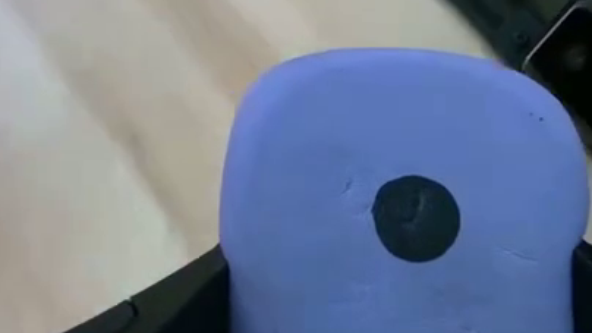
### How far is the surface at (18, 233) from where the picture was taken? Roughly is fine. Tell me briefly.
The distance between the lens and the surface at (18, 233) is 16 centimeters.

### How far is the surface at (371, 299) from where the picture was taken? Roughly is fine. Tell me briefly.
The distance between the lens and the surface at (371, 299) is 8 centimeters.

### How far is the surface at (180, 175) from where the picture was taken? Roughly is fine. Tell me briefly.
The distance between the lens and the surface at (180, 175) is 16 centimeters.

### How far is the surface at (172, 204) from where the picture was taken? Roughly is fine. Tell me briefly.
The distance between the lens and the surface at (172, 204) is 16 centimeters.

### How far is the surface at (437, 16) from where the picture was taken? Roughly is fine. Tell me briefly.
The distance between the lens and the surface at (437, 16) is 17 centimeters.

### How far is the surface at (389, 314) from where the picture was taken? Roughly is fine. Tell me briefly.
The distance between the lens and the surface at (389, 314) is 8 centimeters.

